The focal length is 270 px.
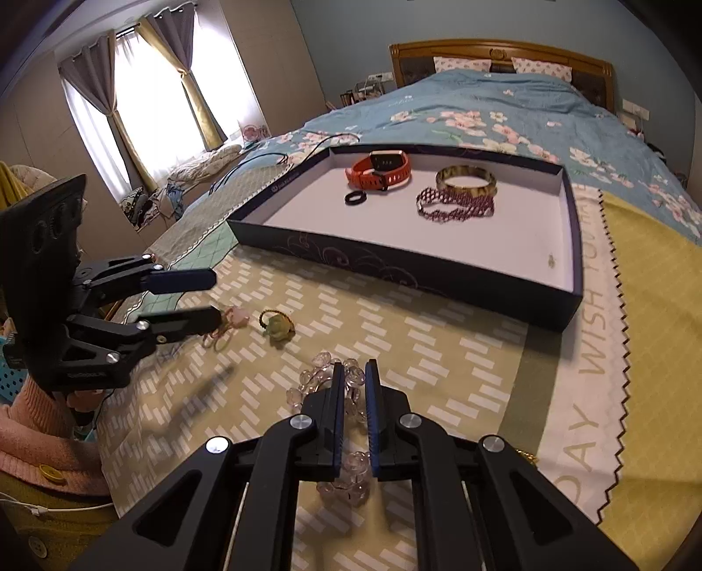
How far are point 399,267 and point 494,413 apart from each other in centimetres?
9.8

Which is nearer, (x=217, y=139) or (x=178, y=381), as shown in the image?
(x=178, y=381)

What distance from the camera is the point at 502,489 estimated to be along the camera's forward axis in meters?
0.05

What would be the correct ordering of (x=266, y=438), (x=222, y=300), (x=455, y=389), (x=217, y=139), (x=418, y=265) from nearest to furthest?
(x=266, y=438) < (x=455, y=389) < (x=418, y=265) < (x=222, y=300) < (x=217, y=139)

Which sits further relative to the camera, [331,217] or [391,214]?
[331,217]

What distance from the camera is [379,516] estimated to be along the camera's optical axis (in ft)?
0.29

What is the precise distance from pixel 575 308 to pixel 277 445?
143mm

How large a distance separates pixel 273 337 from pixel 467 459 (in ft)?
0.45

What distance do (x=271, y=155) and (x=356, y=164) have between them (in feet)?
2.37

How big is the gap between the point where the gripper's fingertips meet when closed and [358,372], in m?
0.01

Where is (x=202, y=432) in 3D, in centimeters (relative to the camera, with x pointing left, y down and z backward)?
(9.3, 7.9, -13.4)

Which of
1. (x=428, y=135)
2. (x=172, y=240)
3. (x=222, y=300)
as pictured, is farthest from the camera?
(x=428, y=135)

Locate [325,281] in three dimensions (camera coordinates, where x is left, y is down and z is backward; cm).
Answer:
(2.0, -1.6, -19.3)

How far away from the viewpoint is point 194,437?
5.21 inches

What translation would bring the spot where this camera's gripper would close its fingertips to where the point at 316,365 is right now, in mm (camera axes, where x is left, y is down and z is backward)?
(22, -2, -20)

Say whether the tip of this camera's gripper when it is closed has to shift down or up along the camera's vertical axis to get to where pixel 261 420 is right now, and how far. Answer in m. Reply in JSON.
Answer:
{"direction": "down", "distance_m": 0.028}

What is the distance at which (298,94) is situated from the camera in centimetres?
206.7

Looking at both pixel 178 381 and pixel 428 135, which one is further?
pixel 428 135

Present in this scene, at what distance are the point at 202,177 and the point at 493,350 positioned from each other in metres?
2.29

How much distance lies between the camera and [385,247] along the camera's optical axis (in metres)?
0.15

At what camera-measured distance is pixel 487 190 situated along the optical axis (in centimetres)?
20.9

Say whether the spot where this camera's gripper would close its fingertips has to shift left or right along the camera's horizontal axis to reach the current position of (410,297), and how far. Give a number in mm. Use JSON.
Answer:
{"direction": "right", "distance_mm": 35}

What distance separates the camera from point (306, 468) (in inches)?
2.60

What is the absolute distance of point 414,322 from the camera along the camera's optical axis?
15.2 cm

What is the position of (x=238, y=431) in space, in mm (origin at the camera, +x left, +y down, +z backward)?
(65, 72, -131)

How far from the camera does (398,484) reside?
0.320ft

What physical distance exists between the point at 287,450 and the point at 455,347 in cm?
10.2
